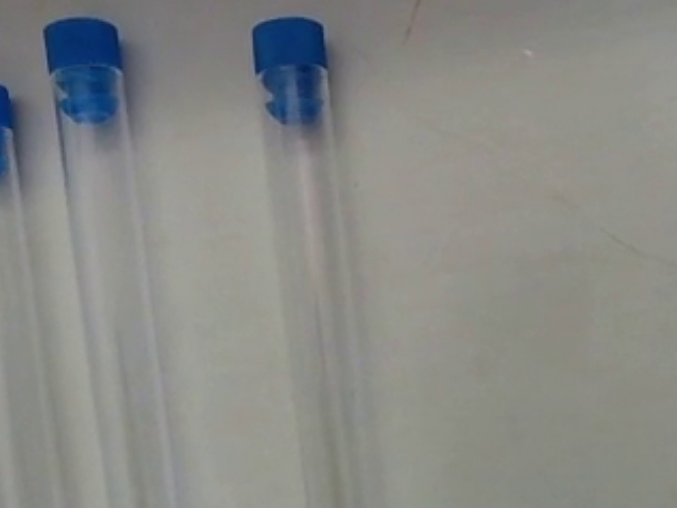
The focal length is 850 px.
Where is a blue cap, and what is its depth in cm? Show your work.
Position in the image: (82, 39)
Endpoints: (46, 46), (119, 41)
Size in pixels = √((119 − 46)² + (46 − 41)²) = 73 px
Actual size ≈ 1.5 cm
Depth = focal length × actual size / size in pixels = 850 × 1.5 / 73 = 17.5 cm
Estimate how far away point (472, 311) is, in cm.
18.1
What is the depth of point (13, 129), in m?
0.194
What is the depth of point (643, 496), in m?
0.175
